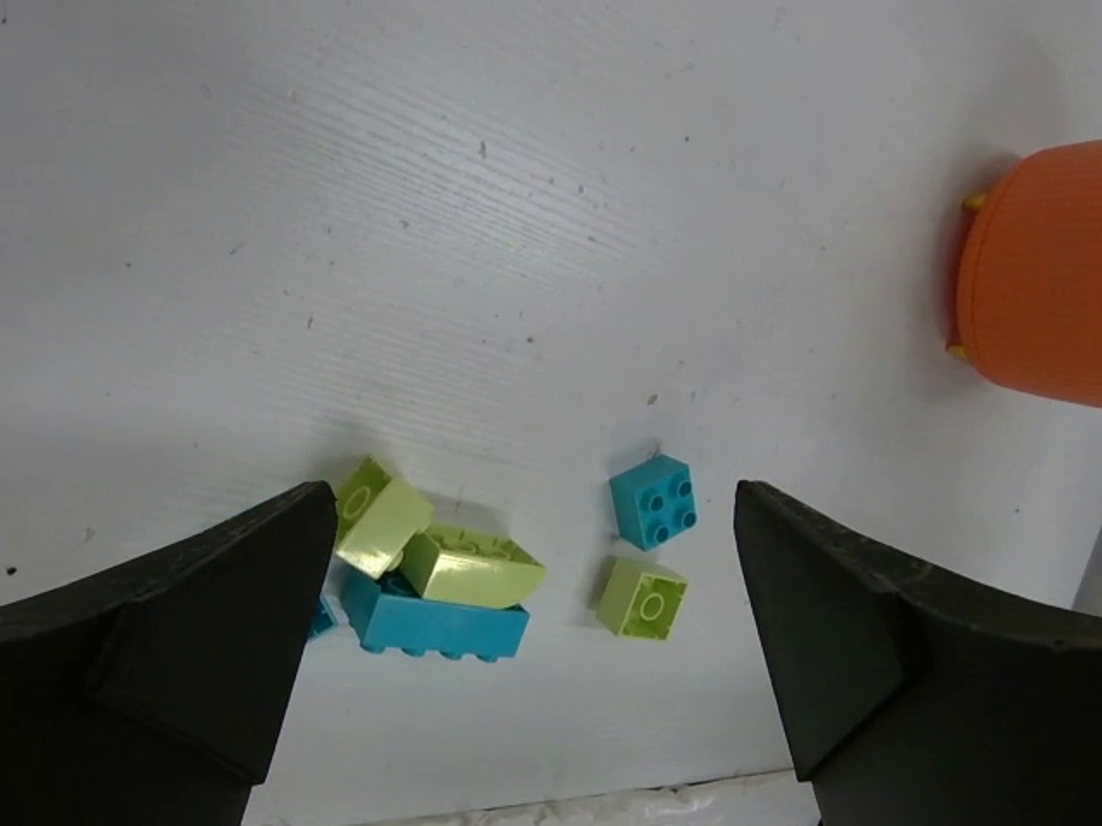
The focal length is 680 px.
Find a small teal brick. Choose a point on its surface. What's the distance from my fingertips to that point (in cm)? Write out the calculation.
Where the fingertips would meet: at (529, 496), depth: about 14.9 cm
Small teal brick: at (651, 494), depth: about 29.3 cm
Forward = object depth - fingertip depth = 29.3 - 14.9 = 14.4 cm
Right of the fingertips: about 4.7 cm
Down from the fingertips: about 1.5 cm
Straight-line distance = sqrt(forward^2 + right^2 + down^2) = sqrt(14.4^2 + 4.7^2 + 1.5^2) = 15.2 cm
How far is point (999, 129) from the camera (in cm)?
39.6
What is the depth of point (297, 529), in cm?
13.1
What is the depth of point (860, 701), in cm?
9.0
